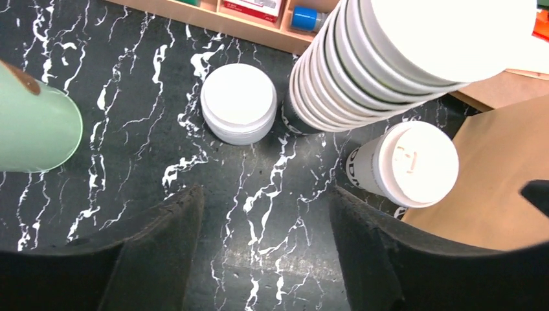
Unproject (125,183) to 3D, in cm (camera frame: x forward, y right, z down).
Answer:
(34.4, -17.8, 3.1)

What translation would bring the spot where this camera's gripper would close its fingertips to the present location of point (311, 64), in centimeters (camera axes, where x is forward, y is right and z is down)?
(6.4, 3.5, -8.9)

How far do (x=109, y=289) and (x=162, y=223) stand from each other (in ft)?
0.104

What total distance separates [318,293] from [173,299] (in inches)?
12.53

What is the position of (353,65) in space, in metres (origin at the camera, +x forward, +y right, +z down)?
(0.158, 0.048, -0.052)

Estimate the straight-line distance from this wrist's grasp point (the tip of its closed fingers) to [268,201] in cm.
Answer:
22.4

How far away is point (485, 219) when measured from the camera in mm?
279

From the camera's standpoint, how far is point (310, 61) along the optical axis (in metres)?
0.220

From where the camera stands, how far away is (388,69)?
139 mm

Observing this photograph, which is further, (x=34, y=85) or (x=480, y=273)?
(x=34, y=85)

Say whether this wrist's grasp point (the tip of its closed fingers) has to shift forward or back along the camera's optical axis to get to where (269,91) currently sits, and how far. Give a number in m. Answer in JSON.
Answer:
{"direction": "forward", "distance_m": 0.174}

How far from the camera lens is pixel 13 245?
32.1 centimetres

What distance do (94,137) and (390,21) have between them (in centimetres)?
34.9

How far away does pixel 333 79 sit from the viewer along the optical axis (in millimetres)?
188

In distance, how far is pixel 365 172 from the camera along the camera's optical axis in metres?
0.322

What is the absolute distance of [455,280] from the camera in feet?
0.163

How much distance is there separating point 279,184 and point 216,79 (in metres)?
0.156

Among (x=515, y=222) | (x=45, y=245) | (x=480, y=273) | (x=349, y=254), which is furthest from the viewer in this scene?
(x=45, y=245)

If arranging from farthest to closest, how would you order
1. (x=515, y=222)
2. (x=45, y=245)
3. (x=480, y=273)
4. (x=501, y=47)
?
(x=45, y=245)
(x=515, y=222)
(x=501, y=47)
(x=480, y=273)

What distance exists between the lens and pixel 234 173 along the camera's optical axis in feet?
1.200

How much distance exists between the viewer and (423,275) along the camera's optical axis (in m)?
0.057

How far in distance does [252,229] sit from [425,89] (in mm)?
276

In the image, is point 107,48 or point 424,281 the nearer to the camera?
point 424,281

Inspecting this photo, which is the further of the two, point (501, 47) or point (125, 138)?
point (125, 138)

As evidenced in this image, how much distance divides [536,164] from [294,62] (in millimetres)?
290

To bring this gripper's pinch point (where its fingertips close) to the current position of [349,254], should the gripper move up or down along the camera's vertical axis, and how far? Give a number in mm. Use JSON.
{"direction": "down", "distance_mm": 19}

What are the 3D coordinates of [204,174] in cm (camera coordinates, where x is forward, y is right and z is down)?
(36.0, -8.3, 2.1)
